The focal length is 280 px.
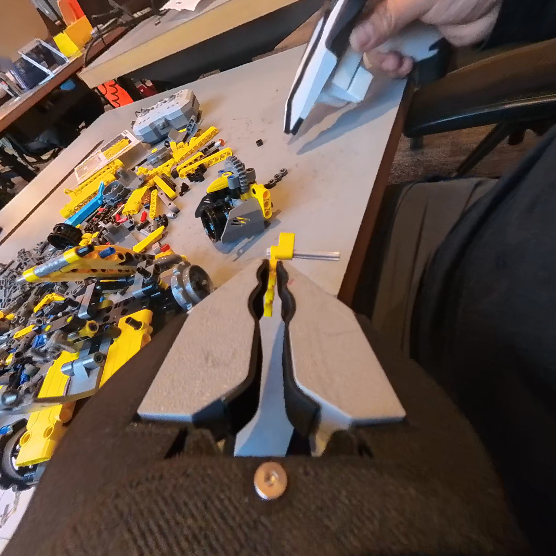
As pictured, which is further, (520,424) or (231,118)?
(231,118)

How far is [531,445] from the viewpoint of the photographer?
0.313ft

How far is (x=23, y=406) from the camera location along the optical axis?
0.118 meters

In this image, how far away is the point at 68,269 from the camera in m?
0.164

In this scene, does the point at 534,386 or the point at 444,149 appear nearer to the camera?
the point at 534,386

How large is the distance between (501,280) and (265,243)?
15.3 centimetres

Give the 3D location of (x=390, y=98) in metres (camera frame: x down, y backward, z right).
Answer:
(-0.174, -0.276, 0.109)

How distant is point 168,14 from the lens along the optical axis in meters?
0.619

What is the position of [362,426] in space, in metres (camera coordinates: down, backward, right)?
(0.034, -0.062, 0.019)

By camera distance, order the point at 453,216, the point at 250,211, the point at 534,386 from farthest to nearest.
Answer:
1. the point at 453,216
2. the point at 250,211
3. the point at 534,386

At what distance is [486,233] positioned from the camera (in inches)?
5.80

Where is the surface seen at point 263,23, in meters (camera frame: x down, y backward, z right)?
(-0.416, -0.468, -0.024)

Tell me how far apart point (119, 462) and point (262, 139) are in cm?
33.6

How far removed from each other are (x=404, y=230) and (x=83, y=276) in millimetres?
283

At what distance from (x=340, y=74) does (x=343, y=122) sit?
4.3 cm

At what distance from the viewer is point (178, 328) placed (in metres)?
0.088

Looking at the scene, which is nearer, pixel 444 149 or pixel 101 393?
pixel 101 393

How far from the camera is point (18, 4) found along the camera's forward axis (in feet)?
4.551

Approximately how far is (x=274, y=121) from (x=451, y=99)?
189mm

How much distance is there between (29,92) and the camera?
4.988 ft

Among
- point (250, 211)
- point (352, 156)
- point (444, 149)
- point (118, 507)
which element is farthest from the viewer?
point (444, 149)

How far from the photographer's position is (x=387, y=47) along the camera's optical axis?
0.255 metres

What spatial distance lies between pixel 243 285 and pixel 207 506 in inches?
2.91
